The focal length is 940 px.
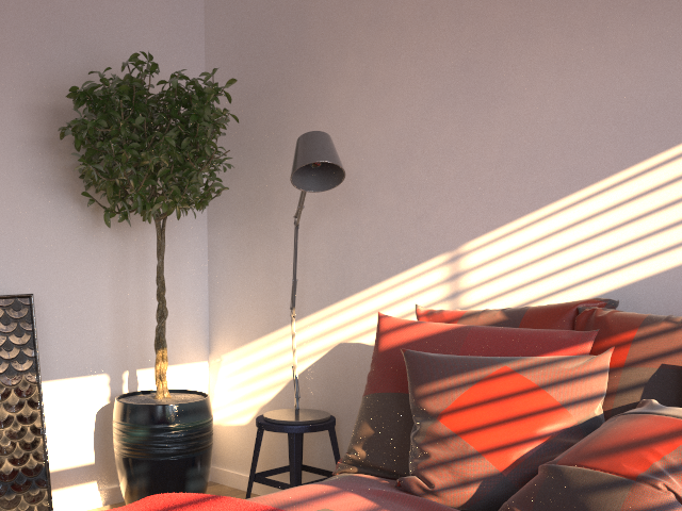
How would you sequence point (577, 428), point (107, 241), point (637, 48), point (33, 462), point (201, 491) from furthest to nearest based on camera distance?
point (107, 241) > point (201, 491) > point (33, 462) > point (637, 48) > point (577, 428)

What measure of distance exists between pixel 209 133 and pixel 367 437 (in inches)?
64.5

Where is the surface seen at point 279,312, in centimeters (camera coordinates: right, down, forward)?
(-28, 26, 436)

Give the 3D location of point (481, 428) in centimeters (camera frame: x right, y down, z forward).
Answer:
(38, 48, 261)

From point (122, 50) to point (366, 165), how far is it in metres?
1.29

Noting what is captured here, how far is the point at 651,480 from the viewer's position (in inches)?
80.2

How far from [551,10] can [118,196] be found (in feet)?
6.05

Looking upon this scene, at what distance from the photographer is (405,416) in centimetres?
291

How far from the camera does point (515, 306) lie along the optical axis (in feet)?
11.5

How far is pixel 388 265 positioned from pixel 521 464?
152 cm

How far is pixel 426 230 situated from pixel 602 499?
1.82 metres

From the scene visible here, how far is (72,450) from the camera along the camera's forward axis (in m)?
4.14

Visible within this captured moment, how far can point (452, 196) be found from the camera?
369 cm

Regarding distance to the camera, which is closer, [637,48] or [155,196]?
[637,48]

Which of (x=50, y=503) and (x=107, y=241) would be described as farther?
(x=107, y=241)

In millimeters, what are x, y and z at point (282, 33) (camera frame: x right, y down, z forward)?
(-265, -998, 4308)

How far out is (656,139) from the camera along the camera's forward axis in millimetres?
3143

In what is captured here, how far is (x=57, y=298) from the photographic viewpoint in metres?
4.08

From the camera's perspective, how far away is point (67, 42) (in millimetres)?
4123

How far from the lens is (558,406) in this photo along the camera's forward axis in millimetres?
2639

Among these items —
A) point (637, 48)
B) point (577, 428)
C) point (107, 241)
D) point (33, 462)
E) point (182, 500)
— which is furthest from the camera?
point (107, 241)

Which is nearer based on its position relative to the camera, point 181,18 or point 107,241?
point 107,241

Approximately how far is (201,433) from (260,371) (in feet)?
1.92
